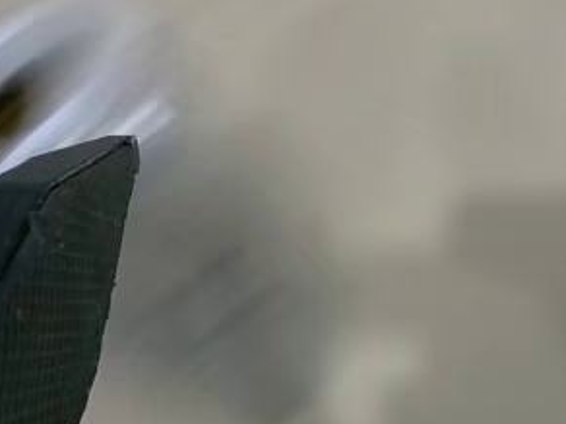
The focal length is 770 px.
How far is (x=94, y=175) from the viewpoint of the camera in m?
0.089

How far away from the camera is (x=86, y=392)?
88mm

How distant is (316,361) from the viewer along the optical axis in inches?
7.92

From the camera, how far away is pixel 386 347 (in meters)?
0.196

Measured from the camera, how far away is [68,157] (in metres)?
0.091

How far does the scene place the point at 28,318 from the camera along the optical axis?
0.238 feet

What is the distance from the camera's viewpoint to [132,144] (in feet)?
0.346
